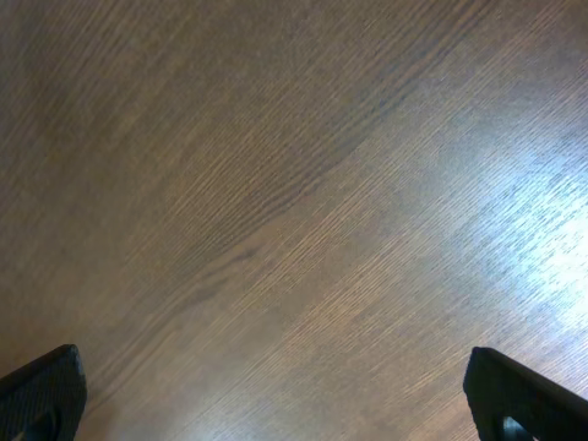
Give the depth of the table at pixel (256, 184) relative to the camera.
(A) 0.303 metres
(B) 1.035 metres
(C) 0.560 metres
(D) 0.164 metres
(A)
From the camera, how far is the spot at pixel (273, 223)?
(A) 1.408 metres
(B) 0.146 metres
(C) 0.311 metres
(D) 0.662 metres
(C)
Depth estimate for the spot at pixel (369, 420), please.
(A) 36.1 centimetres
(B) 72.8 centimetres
(A)
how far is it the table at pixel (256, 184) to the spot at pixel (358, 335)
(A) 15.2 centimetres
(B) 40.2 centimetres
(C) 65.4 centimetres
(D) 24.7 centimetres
(A)
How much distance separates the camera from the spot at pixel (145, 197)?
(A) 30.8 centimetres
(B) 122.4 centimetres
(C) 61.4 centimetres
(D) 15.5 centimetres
(A)
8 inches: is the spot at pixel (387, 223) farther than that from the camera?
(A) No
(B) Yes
(B)
